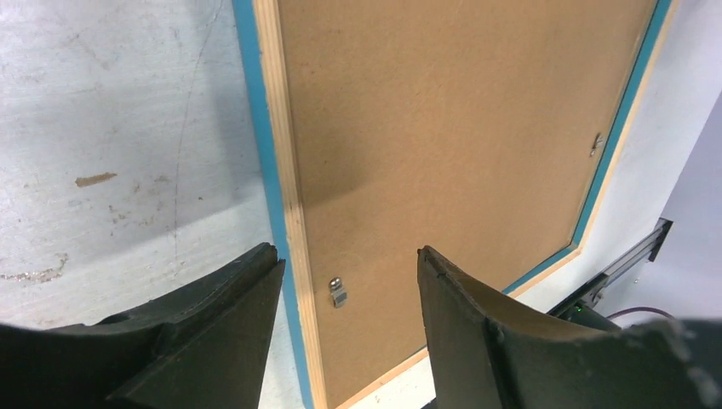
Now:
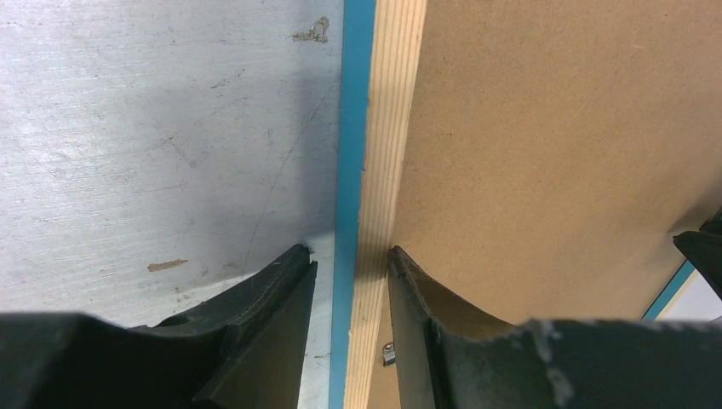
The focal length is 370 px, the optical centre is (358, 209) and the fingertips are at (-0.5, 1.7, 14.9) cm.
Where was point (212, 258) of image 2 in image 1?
[142, 172]
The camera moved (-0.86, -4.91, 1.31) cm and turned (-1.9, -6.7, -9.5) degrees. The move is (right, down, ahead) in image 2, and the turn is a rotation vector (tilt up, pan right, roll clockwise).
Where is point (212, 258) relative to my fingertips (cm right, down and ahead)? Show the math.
Same point in image 1: (142, 172)
Lens distortion: small
With the camera's turn undone = (142, 172) rotated by (1.9, 6.7, 9.5) degrees = (205, 132)
Shift in y = 132 - 258 = -126 px
Pixels from centre = 132 - 209 = -77 px
Depth = (focal length * move down - pixels from centre * move ahead) / shift = (370 * (-4.91) - (-77) * 1.31) / (-126) = (-1816.7 - (-100.87)) / (-126) = -1715.83 / (-126) = 13.6 cm
Right of the camera = (x - centre x) * depth / focal length = (212 - 358) * 13.6 / 370 = -5.4 cm
Down from the camera = (y - centre y) * depth / focal length = (258 - 209) * 13.6 / 370 = 1.8 cm
From the fingertips = (right, down, depth) - fingertips = (-5.4, 1.8, 13.6) - (-0.5, 1.7, 14.9) = (-4.9, 0.1, -1.3) cm
If I closed now, would that point be between the fingertips? maybe
